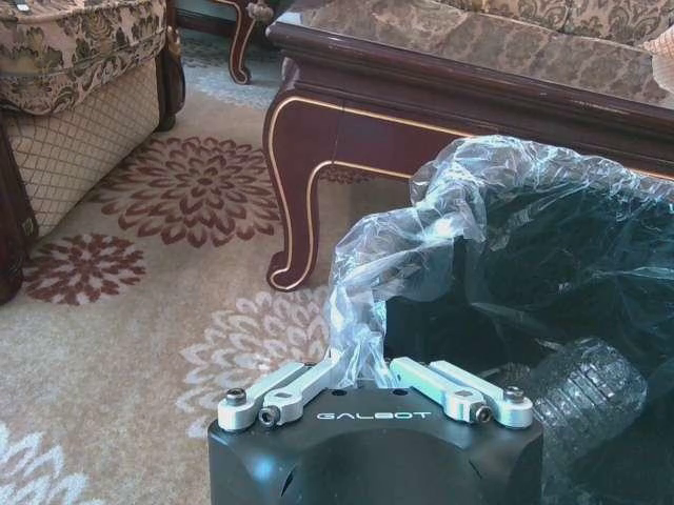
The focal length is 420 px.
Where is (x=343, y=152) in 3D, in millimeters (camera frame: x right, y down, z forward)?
(10, -173, 675)

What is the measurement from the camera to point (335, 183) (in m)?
1.27

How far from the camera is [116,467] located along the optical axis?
55.1 cm

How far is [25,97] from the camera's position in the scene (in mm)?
650

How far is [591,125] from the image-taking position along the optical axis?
24.30 inches

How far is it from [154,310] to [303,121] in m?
0.44

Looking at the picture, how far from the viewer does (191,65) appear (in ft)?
6.12

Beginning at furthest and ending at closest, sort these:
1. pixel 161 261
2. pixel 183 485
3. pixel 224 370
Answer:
pixel 161 261 → pixel 224 370 → pixel 183 485

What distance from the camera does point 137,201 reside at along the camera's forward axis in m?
1.01

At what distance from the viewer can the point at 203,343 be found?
73.4cm

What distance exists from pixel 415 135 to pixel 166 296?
54.8 centimetres

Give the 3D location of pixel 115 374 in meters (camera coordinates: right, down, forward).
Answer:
(-0.354, 0.184, 0.656)

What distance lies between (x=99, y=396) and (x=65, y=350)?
0.364 feet

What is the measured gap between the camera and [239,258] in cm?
92.8

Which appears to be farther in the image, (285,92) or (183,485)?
(285,92)

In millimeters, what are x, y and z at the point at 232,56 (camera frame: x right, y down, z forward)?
(-445, -853, 1736)

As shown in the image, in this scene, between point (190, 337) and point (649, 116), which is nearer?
point (649, 116)

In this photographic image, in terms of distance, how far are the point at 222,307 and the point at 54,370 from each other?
0.934ft

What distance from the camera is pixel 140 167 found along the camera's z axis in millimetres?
1128

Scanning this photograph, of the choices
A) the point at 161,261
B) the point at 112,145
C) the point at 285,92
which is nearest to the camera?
the point at 285,92

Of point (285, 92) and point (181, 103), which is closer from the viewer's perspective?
point (285, 92)

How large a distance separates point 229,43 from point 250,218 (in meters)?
1.68

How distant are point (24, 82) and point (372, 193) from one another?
34.26 inches
